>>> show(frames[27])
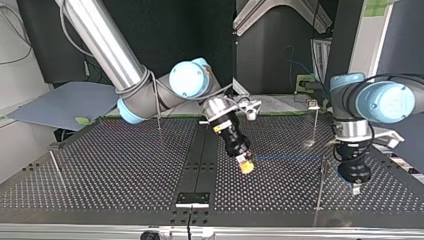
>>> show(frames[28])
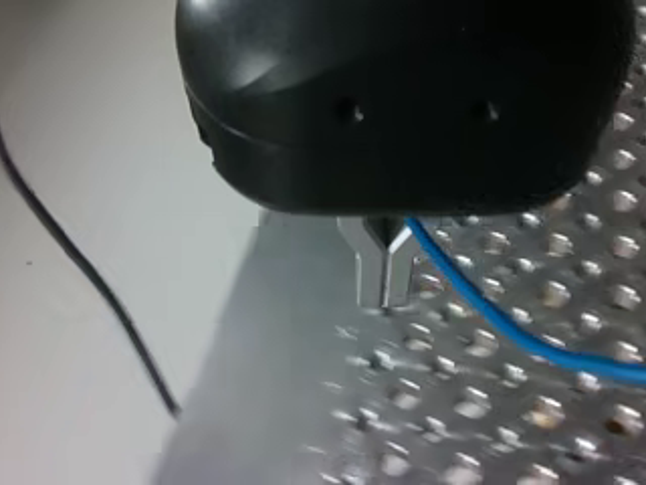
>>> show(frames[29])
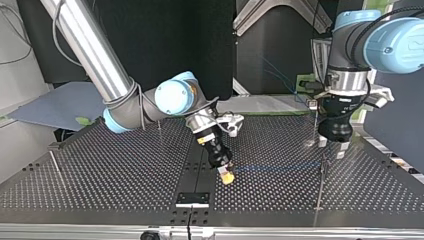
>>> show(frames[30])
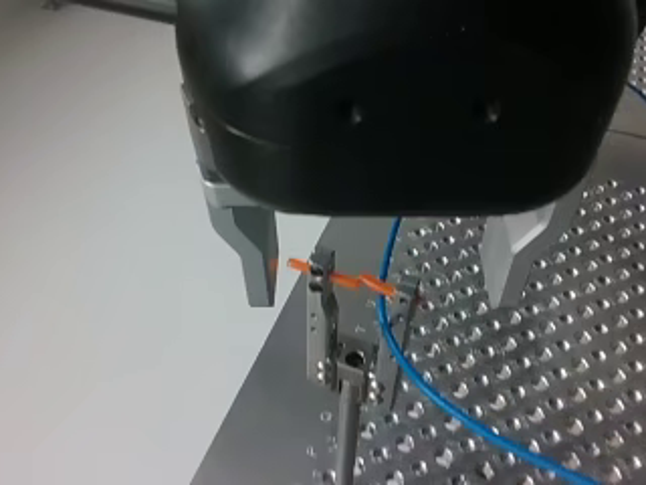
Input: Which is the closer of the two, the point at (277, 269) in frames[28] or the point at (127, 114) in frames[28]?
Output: point at (277, 269) in frames[28]
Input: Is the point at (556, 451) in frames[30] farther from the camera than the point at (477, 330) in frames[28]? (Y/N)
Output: Y
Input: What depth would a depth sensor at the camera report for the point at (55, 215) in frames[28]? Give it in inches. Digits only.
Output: 11.4
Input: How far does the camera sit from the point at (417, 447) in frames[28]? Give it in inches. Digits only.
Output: 6.9
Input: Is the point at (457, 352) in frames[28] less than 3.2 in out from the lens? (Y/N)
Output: N
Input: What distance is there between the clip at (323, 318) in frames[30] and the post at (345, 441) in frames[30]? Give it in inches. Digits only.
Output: 2.9
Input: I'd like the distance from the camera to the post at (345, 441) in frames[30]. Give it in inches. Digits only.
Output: 9.3
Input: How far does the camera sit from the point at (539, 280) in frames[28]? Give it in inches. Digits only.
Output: 7.8
